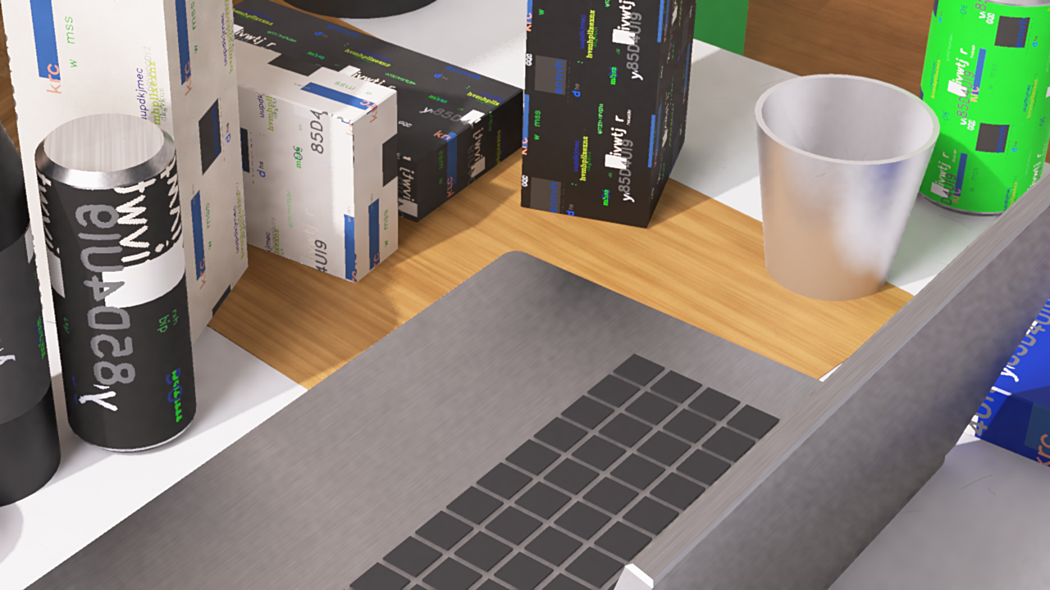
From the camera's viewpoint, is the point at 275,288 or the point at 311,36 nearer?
the point at 275,288

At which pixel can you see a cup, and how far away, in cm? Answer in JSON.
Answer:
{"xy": [836, 201], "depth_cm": 87.8}

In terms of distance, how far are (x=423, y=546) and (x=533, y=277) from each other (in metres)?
0.191

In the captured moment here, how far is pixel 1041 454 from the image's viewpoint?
82.2 centimetres

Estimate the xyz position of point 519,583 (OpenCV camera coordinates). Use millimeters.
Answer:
(-2, 107, 736)

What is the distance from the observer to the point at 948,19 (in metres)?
0.940

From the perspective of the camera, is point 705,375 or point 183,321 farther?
point 705,375

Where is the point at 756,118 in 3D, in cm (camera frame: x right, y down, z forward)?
(10.5, -8.0, 89.4)

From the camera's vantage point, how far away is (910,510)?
798 mm

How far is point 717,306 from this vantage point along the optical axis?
0.912 metres

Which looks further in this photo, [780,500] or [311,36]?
[311,36]

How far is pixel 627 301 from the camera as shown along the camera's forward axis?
89.2 cm

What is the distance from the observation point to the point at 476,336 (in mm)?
867

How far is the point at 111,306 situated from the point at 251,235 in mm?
177

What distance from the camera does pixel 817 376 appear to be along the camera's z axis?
870 millimetres

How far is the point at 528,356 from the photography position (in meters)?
0.856

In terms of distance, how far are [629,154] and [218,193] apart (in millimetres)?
199

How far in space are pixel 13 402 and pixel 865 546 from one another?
334mm
